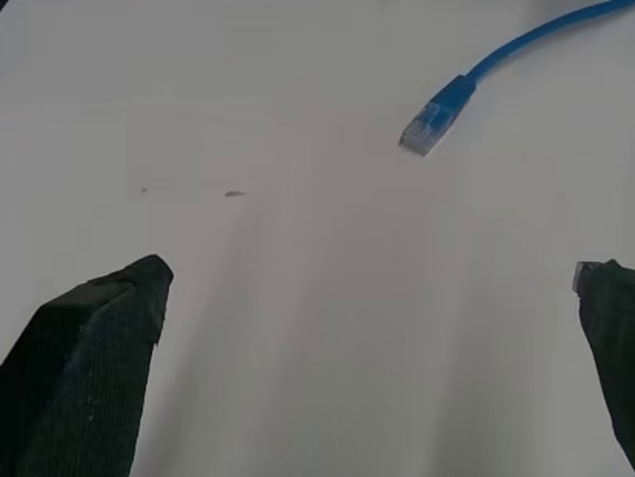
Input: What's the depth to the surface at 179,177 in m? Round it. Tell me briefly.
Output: It's about 0.23 metres away.
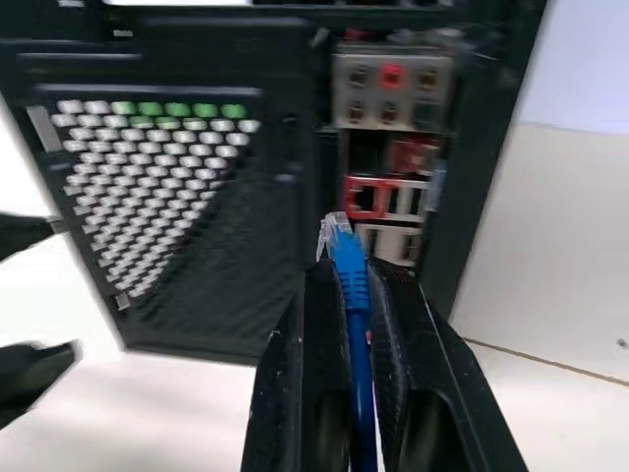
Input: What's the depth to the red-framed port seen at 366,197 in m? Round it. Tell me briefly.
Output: It's about 0.16 metres away.
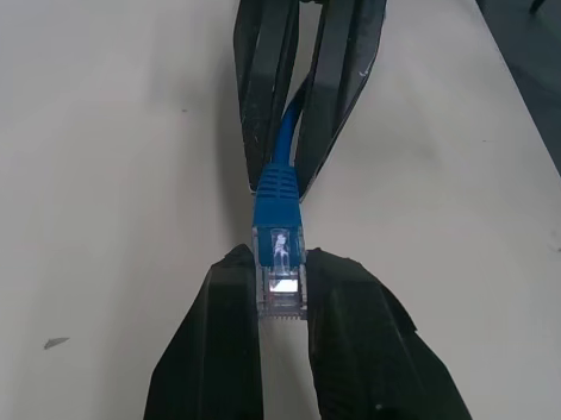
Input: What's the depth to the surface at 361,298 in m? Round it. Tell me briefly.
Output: It's about 0.08 metres away.
